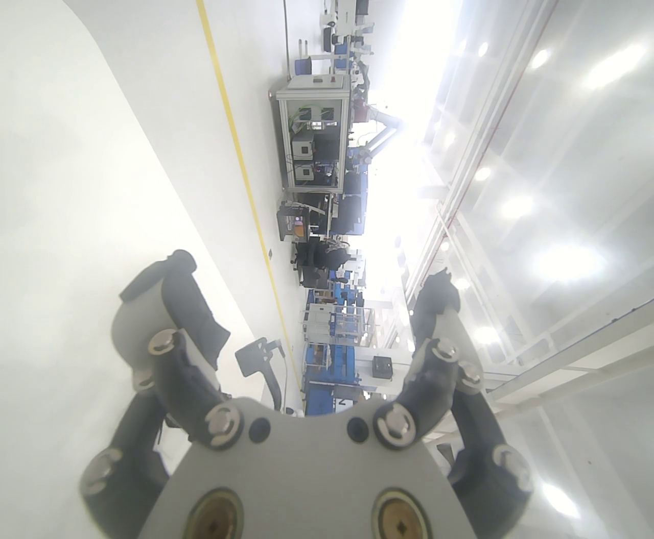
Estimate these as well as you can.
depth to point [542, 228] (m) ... 3.64
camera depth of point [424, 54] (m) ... 5.63
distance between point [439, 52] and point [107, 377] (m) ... 8.35
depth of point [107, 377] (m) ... 0.30
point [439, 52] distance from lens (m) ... 5.65
